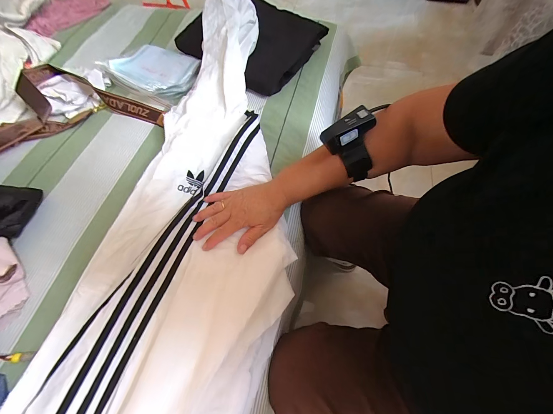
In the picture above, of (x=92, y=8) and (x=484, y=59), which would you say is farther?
(x=484, y=59)

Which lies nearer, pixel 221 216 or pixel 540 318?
pixel 540 318

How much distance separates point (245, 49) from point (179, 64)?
17.5 cm

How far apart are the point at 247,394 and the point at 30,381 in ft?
0.88

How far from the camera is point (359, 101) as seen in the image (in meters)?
1.47

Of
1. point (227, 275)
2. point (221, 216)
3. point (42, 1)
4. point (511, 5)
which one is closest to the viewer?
point (227, 275)

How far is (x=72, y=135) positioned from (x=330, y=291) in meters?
0.80

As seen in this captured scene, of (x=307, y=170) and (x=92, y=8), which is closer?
(x=307, y=170)

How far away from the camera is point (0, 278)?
344mm

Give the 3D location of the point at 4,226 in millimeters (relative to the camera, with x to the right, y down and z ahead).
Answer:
(-420, 30, 371)

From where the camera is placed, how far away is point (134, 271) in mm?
346

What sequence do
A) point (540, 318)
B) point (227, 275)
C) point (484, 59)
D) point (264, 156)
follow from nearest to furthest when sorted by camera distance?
point (540, 318)
point (227, 275)
point (264, 156)
point (484, 59)

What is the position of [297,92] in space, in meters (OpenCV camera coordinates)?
(0.046, -0.257, 0.537)

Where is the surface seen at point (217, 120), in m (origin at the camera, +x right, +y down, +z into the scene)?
(-0.120, -0.176, 0.490)

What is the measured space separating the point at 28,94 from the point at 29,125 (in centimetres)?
7.4

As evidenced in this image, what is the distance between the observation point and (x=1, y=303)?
1.123ft

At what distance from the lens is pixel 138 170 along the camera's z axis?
0.51 metres

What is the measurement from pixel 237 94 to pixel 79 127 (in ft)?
1.22

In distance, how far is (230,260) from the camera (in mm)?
363

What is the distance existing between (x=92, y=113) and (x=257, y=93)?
0.38 metres

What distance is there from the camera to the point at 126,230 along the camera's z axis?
0.38m

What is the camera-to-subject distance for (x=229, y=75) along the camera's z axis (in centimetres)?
50.5

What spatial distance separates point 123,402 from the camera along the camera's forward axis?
28.1 cm
